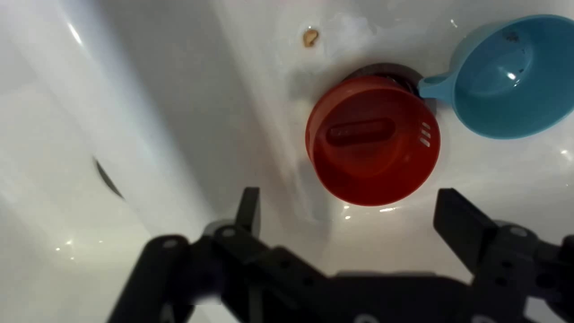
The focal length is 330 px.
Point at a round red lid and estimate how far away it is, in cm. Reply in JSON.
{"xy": [372, 148], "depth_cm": 35.9}
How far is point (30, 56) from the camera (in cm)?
17.9
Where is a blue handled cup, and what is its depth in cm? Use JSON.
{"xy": [515, 81], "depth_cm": 30.0}
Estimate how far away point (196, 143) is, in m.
0.237
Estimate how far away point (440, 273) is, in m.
0.330
